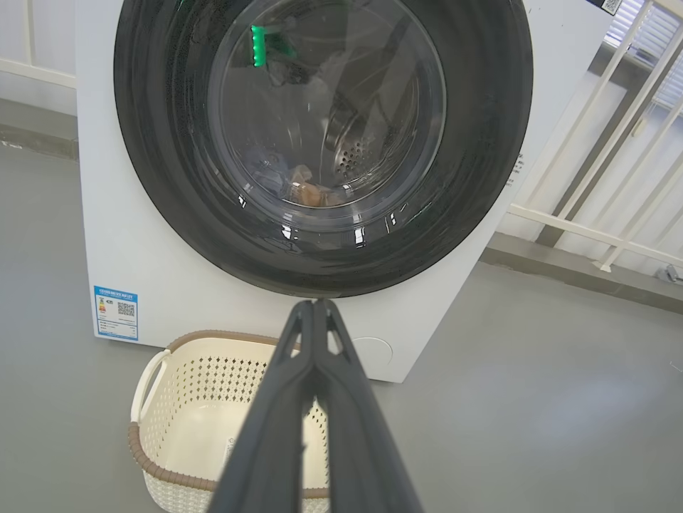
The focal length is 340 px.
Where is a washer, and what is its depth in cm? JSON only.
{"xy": [310, 130], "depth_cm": 44.4}
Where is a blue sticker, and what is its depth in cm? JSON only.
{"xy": [117, 303], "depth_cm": 51.6}
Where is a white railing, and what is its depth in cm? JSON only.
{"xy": [623, 243], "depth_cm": 133.9}
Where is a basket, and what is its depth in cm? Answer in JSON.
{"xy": [193, 410], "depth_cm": 51.6}
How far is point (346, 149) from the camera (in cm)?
45.7
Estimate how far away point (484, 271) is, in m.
1.31
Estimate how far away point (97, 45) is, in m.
0.35
